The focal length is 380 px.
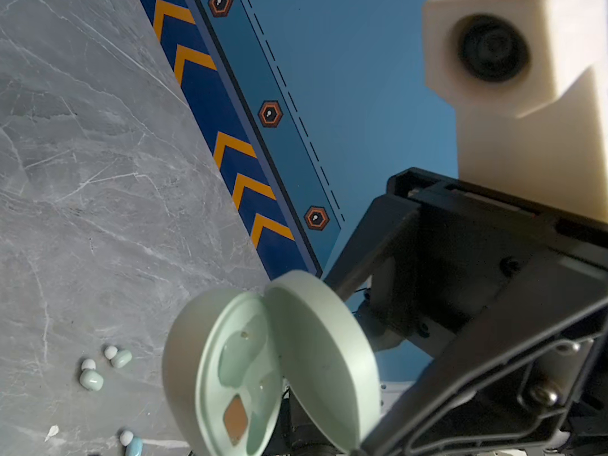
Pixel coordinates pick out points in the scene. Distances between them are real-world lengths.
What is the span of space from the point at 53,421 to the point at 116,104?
1.224 ft

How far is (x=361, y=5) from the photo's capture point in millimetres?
638

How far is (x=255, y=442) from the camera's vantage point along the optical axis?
121mm

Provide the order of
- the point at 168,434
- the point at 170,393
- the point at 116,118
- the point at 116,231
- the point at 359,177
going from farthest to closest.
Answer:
the point at 359,177 → the point at 116,118 → the point at 116,231 → the point at 168,434 → the point at 170,393

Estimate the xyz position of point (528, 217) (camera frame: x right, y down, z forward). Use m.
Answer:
(0.073, -0.002, 0.148)

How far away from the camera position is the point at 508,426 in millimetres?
140

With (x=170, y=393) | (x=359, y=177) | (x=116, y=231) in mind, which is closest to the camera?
(x=170, y=393)

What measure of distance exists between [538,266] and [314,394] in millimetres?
76

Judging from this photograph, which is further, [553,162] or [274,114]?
[274,114]

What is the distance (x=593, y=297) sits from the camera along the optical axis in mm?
119

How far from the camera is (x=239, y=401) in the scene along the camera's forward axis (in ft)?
0.352

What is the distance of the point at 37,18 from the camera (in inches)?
15.92

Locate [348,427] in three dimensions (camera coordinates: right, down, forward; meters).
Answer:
(0.012, 0.053, 0.107)

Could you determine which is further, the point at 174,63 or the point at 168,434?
the point at 174,63

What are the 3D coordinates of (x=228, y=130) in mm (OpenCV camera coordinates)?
(-149, -172, 724)

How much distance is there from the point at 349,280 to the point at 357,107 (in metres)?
0.566

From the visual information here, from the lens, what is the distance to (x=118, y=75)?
1.658 ft

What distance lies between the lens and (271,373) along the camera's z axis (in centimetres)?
12.1

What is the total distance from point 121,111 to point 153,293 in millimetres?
238

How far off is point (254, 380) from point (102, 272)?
1.044 ft

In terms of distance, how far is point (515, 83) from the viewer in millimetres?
113

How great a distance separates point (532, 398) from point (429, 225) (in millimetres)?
64

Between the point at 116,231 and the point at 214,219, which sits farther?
the point at 214,219
